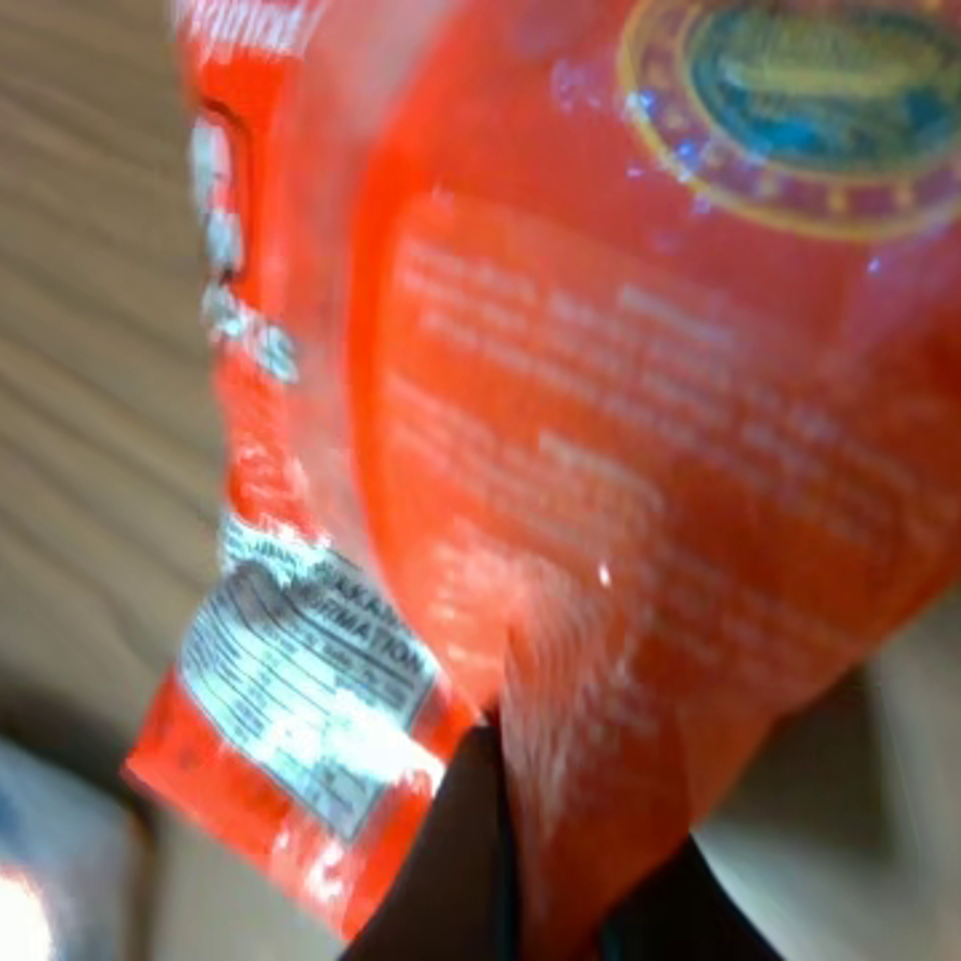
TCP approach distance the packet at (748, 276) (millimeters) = 6
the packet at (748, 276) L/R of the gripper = right
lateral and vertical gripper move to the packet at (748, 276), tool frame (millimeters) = right 20; up 55
